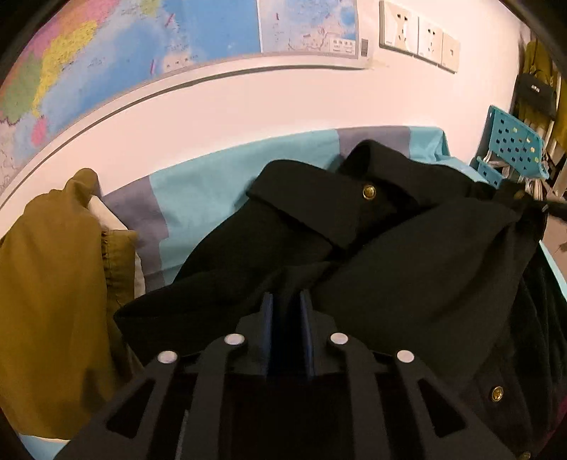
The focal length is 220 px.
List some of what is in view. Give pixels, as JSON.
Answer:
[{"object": "olive-green garment", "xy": [53, 290]}, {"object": "map", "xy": [117, 46]}, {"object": "large black coat", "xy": [372, 247]}, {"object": "white pillow", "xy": [117, 226]}]

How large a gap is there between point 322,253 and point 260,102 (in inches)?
7.64

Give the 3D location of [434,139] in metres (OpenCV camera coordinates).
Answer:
(0.327, -0.227, 0.347)

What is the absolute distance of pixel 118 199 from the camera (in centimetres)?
21.0

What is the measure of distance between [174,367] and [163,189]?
0.229 meters

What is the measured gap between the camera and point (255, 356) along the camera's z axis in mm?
72

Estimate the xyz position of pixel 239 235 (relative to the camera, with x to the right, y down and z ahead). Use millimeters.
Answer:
(-36, -8, 178)

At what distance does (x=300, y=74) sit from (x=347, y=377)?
29.1 centimetres

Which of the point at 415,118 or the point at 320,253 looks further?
the point at 415,118

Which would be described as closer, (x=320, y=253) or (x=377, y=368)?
(x=377, y=368)

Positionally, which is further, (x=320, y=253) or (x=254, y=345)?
(x=320, y=253)

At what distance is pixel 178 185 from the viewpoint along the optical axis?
236mm

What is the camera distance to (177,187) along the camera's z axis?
0.236 meters

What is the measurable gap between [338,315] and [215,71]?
0.836ft

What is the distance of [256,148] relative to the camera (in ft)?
0.827

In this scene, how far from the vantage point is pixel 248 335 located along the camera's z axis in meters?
0.084

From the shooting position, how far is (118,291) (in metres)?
0.123

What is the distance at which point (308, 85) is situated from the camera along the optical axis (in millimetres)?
221
